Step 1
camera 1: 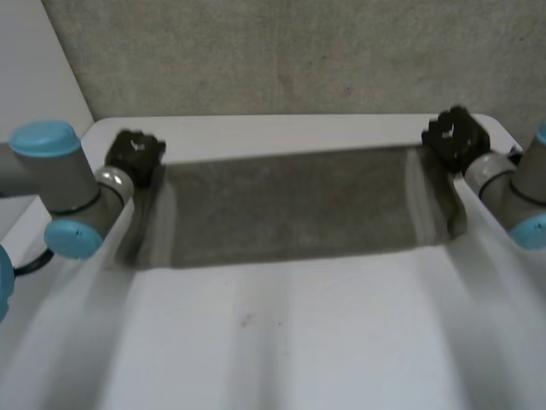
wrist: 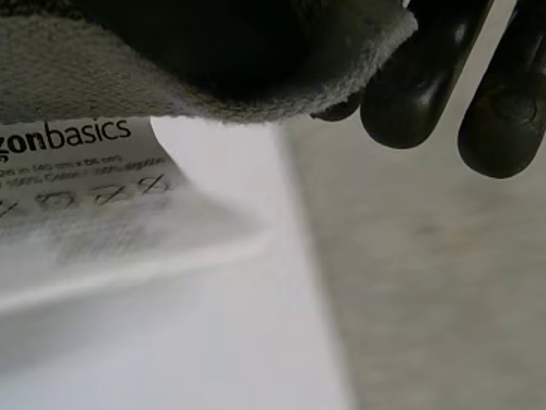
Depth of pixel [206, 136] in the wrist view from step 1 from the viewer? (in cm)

about 39.9 centimeters

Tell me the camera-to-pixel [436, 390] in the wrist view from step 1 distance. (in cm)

about 49.6 centimeters

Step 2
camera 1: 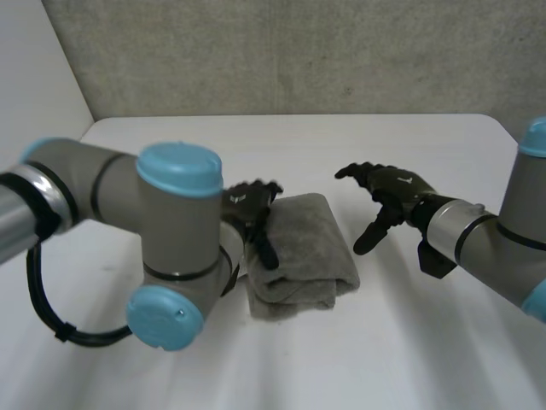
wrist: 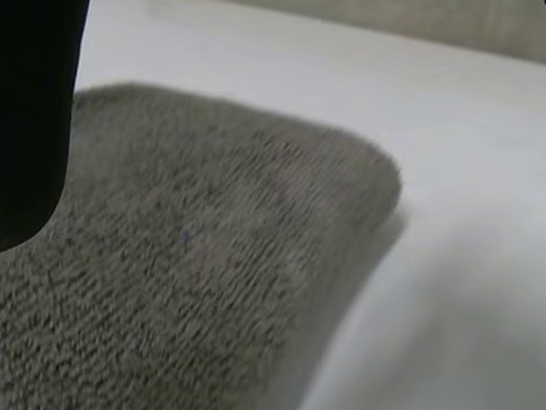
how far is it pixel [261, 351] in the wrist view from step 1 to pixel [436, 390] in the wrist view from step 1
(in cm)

about 18.7 centimeters

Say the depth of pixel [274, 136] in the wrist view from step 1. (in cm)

about 51.0 centimeters

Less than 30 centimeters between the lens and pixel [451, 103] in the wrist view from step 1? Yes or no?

no

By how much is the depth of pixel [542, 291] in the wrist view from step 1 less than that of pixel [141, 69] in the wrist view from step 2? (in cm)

8.2 centimeters

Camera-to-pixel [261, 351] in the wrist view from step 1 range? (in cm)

about 39.5 centimeters

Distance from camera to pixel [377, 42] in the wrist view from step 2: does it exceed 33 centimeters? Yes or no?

yes

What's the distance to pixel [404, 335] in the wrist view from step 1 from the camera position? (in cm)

about 50.3 centimeters

